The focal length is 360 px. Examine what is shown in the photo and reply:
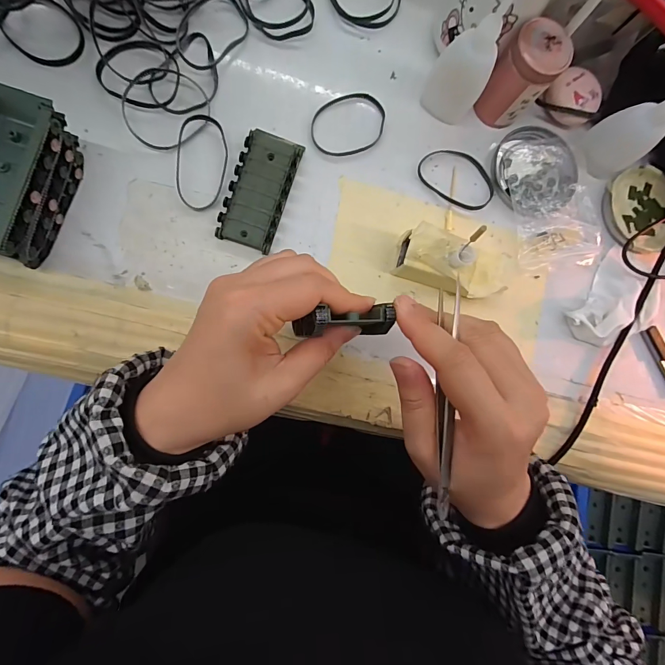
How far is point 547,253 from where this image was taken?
0.32 metres

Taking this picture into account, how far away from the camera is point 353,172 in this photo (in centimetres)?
30.4

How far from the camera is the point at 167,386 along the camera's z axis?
0.599 feet

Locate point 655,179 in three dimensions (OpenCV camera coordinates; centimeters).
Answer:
(30.7, -14.5, 34.1)

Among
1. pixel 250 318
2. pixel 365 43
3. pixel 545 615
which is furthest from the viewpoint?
pixel 365 43

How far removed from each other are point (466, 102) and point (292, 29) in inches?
6.31

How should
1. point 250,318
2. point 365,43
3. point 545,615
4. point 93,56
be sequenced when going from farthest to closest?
point 365,43 > point 93,56 > point 545,615 > point 250,318

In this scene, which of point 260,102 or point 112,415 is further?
point 260,102

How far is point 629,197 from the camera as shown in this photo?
0.34 metres

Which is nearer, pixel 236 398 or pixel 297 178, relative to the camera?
pixel 236 398

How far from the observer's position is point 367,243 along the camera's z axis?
303mm

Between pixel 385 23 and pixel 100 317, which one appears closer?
pixel 100 317

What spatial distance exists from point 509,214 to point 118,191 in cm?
32.4

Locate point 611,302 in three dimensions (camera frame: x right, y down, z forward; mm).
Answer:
(239, -25, 307)

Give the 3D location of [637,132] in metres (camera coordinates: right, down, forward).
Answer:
(0.249, -0.163, 0.293)

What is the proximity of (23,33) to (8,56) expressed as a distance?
0.02 meters

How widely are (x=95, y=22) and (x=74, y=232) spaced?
16.1cm

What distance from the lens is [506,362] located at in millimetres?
187

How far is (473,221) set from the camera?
0.31m

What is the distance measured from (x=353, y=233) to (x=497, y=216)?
0.430 ft

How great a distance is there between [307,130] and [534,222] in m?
0.21

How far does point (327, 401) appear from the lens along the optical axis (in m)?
0.29

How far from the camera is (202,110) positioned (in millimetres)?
284
